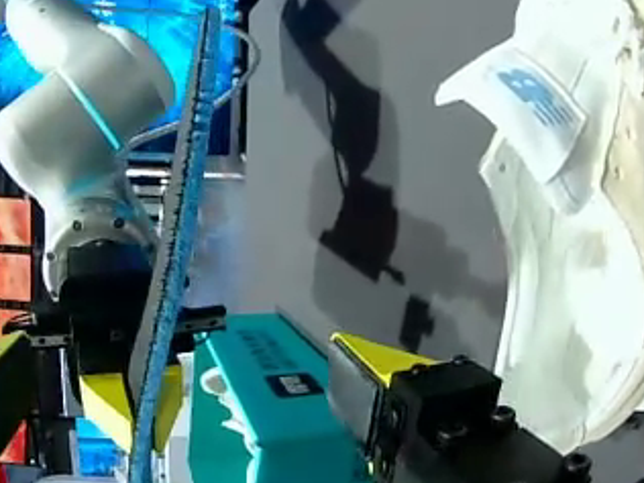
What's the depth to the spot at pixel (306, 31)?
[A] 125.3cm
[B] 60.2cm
[B]
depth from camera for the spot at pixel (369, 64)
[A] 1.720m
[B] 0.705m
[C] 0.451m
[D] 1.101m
[C]
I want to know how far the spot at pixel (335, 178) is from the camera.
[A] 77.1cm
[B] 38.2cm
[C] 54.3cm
[C]
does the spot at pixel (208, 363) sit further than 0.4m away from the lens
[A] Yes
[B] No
[A]
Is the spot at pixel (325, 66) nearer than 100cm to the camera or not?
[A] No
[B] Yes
[B]
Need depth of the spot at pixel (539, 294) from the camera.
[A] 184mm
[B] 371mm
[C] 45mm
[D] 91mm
[A]
